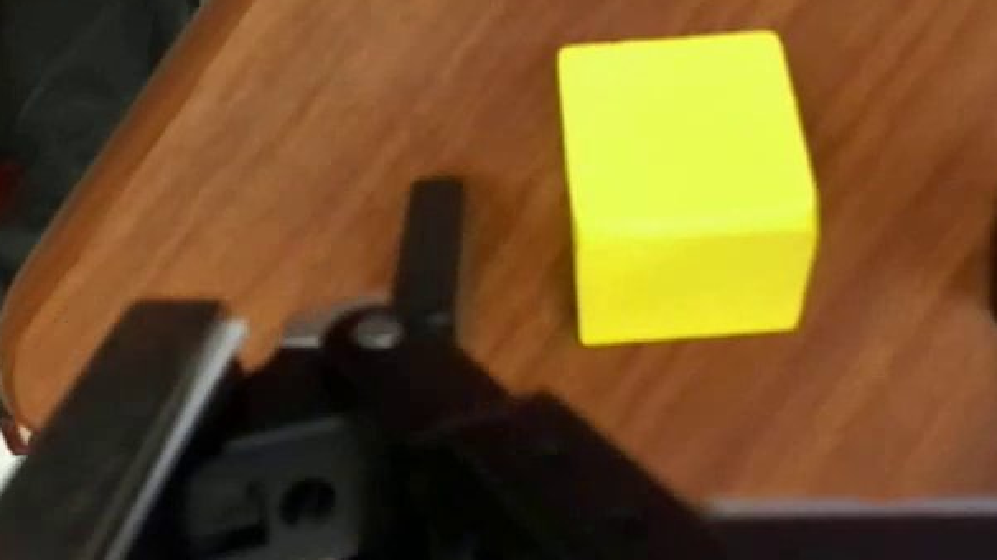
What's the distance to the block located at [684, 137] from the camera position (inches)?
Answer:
It's 5.9 in away.
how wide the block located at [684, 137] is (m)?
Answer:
0.029 m, roughly.
